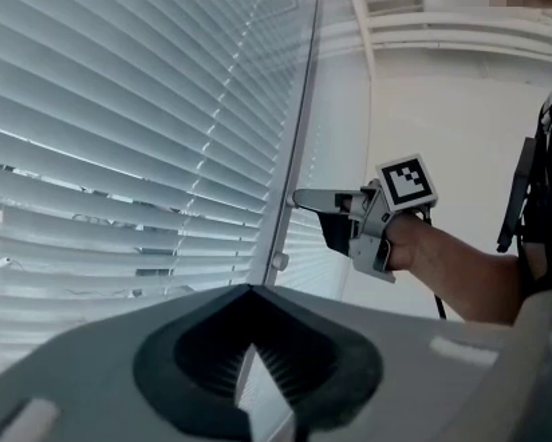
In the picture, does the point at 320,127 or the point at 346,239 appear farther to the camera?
the point at 320,127

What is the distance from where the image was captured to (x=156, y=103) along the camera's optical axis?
5.79 inches

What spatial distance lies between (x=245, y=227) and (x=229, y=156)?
0.111m

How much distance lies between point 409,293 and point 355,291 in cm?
34.9

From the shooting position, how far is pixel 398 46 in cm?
127.0

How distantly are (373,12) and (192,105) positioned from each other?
226.9cm

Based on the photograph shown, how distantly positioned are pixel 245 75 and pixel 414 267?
347mm

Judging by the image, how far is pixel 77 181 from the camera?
10.8 cm

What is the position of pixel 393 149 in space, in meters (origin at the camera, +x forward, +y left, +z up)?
(1.341, -0.875, 0.493)

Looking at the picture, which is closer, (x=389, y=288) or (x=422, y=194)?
(x=422, y=194)

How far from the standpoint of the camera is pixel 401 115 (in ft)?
4.447

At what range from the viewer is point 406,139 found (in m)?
1.325

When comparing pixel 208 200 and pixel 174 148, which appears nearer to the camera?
pixel 174 148

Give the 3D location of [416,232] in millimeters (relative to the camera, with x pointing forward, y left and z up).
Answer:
(237, -176, -19)

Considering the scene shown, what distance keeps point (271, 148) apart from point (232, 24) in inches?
7.72

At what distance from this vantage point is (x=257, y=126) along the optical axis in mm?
281

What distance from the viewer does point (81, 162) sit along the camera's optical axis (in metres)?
0.107

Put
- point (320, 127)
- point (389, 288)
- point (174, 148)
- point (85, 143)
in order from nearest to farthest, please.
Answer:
point (85, 143) → point (174, 148) → point (320, 127) → point (389, 288)

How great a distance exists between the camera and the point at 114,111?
0.118 meters

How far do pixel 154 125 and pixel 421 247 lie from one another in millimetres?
329

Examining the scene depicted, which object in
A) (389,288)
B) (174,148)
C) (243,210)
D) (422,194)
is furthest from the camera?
(389,288)

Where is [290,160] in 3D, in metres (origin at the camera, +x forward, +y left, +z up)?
(0.349, -0.027, 0.108)

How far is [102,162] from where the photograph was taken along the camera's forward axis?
122mm
